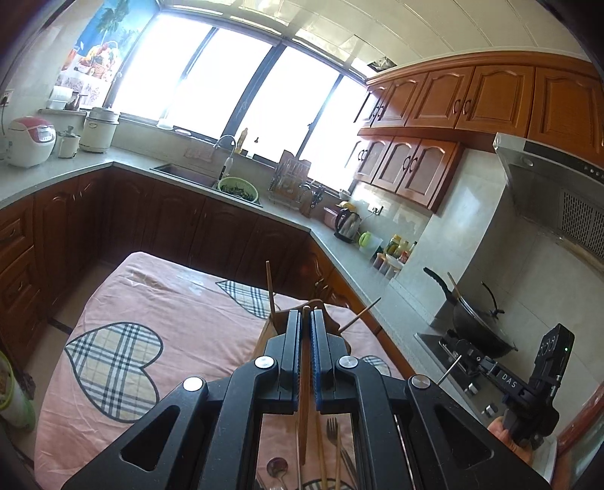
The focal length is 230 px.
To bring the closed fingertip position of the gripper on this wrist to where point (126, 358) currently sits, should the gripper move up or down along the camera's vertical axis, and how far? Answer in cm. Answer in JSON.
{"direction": "down", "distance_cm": 12.9}

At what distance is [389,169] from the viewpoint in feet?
4.703

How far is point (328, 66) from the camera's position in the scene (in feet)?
5.220

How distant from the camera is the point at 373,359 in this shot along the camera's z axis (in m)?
0.598

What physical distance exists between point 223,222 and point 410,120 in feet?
4.323

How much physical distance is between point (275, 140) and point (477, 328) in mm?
1940

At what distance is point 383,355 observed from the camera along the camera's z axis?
638mm

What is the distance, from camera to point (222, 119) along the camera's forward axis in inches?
63.60

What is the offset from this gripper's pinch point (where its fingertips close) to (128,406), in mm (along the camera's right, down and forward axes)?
(-246, 175, 81)

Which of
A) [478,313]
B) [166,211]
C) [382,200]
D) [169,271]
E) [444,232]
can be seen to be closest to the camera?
[169,271]

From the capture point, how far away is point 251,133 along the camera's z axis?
170.0 centimetres

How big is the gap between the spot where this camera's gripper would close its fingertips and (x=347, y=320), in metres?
0.643

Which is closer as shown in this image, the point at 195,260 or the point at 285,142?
the point at 195,260

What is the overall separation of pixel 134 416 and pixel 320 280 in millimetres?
1135

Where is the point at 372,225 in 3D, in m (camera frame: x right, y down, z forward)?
(0.583, -0.282, 1.902)

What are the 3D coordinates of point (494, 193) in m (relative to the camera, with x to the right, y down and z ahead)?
(0.858, -0.295, 0.762)

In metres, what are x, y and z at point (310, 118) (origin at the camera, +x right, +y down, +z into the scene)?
(0.068, -1.252, 1.824)

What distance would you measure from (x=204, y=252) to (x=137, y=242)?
0.457 metres

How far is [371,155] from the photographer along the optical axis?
1.654 m

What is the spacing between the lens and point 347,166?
1967 millimetres

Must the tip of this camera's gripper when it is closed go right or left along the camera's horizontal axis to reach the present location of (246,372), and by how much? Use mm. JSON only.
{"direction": "left", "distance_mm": 19}

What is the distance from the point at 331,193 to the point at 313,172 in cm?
26.5

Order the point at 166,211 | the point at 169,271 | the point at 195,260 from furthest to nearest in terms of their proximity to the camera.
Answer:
the point at 195,260 > the point at 166,211 > the point at 169,271

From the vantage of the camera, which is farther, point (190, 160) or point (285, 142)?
point (285, 142)

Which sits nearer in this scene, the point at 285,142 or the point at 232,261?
the point at 232,261

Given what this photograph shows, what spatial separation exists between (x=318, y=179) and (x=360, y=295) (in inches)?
58.70

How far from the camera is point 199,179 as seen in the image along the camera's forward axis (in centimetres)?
150.2
